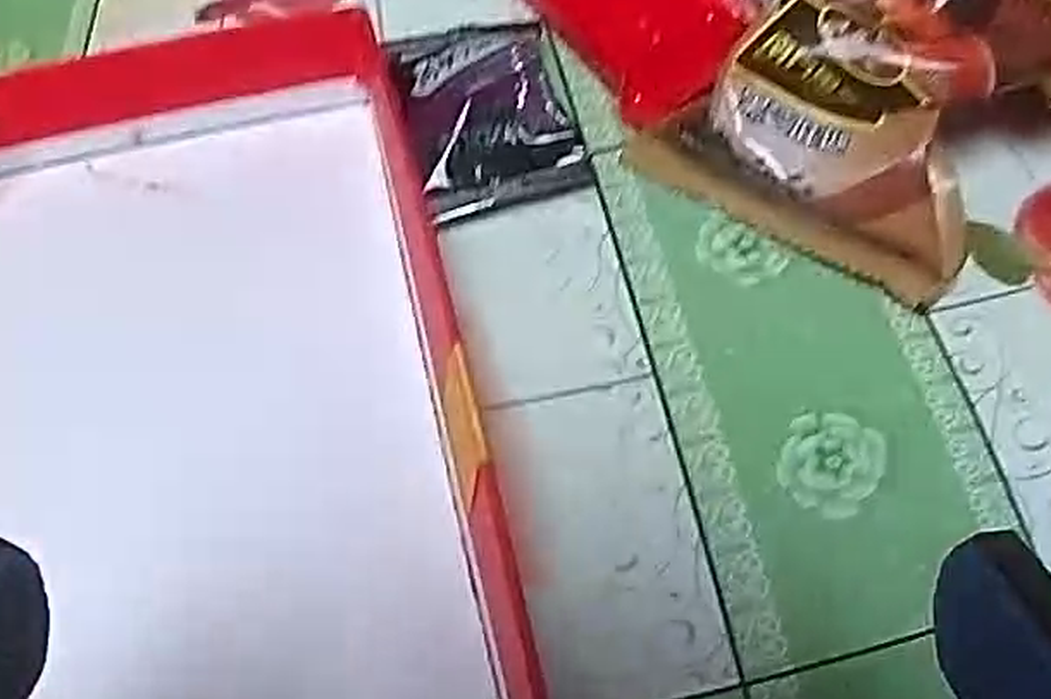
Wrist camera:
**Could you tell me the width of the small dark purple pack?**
4.1 cm

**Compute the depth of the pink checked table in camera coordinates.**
I don't see the pink checked table anywhere in the frame.

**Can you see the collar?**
no

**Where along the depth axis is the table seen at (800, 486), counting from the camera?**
19.0 cm

